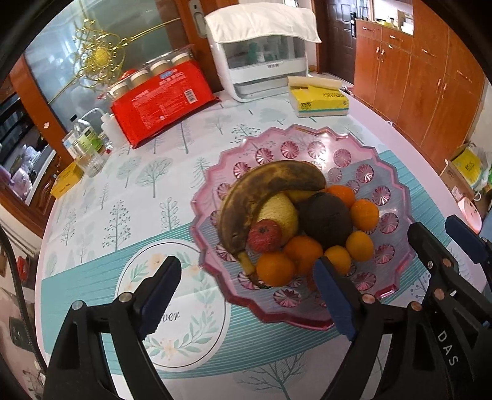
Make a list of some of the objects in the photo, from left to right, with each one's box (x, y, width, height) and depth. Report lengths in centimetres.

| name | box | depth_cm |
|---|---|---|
| red plastic package | [111, 60, 105, 88] | 41.4 |
| pink glass fruit bowl | [191, 125, 224, 205] | 25.6 |
| white plastic storage box | [207, 31, 101, 71] | 38.9 |
| orange fruit | [256, 252, 40, 35] | 16.7 |
| orange fruit | [284, 235, 39, 41] | 18.6 |
| yellow tissue pack | [289, 85, 60, 32] | 36.1 |
| dark avocado | [298, 192, 55, 58] | 18.4 |
| orange fruit | [323, 185, 33, 24] | 22.0 |
| orange fruit | [324, 245, 27, 31] | 17.4 |
| orange fruit | [346, 231, 28, 31] | 17.4 |
| orange fruit | [350, 199, 29, 32] | 19.0 |

